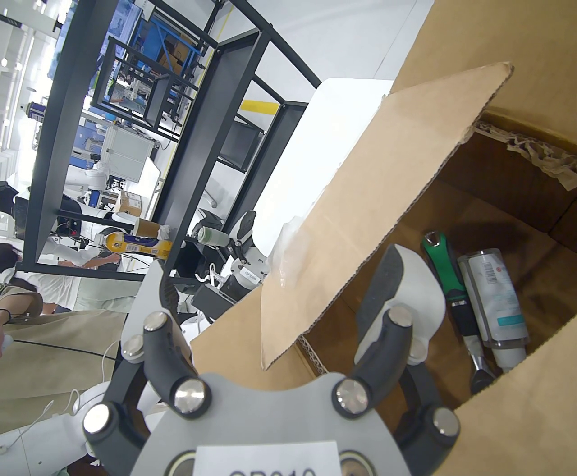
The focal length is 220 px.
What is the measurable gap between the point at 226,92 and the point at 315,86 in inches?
10.77

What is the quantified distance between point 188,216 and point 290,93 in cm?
137.9

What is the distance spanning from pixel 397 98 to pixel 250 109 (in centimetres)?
197.5

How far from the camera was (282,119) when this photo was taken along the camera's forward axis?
96.8 centimetres

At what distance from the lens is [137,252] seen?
0.683 meters

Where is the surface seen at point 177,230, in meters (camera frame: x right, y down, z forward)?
(-0.314, -0.050, 0.682)

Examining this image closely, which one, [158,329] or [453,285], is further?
[453,285]

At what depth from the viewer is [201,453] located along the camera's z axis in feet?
0.177

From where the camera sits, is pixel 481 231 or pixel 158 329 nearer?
pixel 158 329

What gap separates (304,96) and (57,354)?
1.695m

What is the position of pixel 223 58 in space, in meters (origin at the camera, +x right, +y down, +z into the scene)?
(-0.192, -0.668, 0.722)

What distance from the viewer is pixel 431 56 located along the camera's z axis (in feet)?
0.501

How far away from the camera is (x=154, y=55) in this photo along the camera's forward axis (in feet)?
9.645

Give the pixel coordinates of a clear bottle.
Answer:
[494,303]

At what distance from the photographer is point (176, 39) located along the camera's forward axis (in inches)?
115.40

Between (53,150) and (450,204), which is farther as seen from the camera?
(53,150)

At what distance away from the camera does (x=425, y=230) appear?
282mm

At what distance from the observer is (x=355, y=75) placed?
1.141 metres
